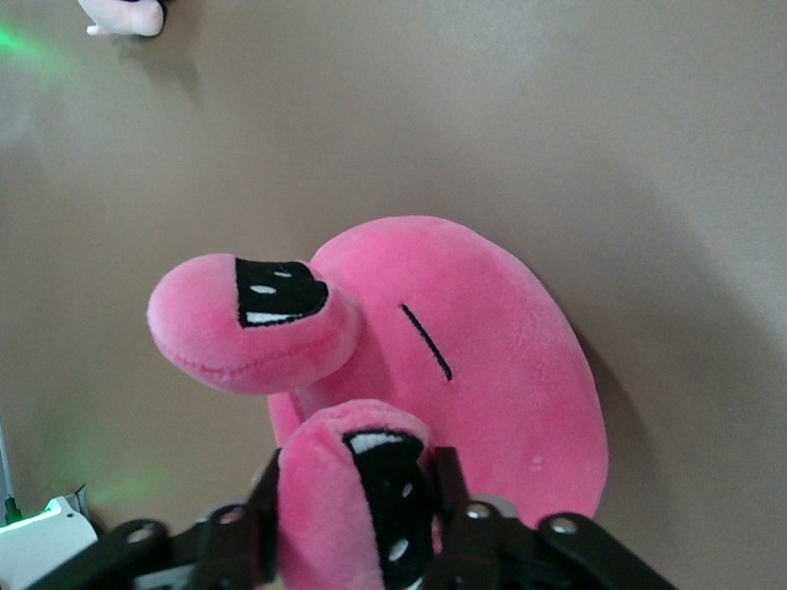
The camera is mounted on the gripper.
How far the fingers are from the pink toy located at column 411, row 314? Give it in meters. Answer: About 0.057 meters.
